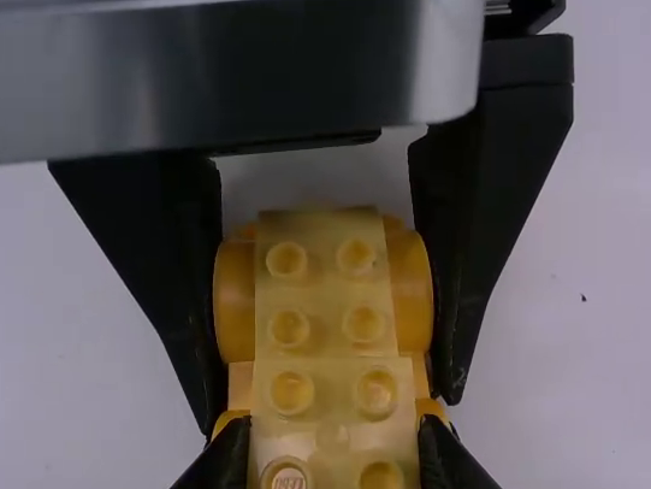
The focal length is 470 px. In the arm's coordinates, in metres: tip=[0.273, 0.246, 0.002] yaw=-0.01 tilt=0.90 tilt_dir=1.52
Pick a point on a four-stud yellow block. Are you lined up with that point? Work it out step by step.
Four-stud yellow block: pixel (333, 449)
Spot straight below the gripper: (336, 444)
Gap right in the image ≈ -0.001 m
Gap up in the image ≈ -0.002 m
Image right, in the arm's axes = (cos(yaw), sin(yaw)) = (cos(-0.01), sin(-0.01)) = (1.000, -0.010)
Image up, in the arm's axes = (-sin(yaw), cos(yaw)) = (0.010, 1.000)
Move = gap right · image right + gap up · image up = -0.001 · (1.000, -0.010) + (-0.002) · (0.010, 1.000) = (-0.001, -0.002) m
Goal = tip + move = (0.273, 0.246) + (-0.001, -0.002) = (0.272, 0.244) m
Distance to move = √((-0.001)² + (-0.002)²) = 0.002 m
Lined up (within 0.02 m)? 0.002 < 0.02, so yes
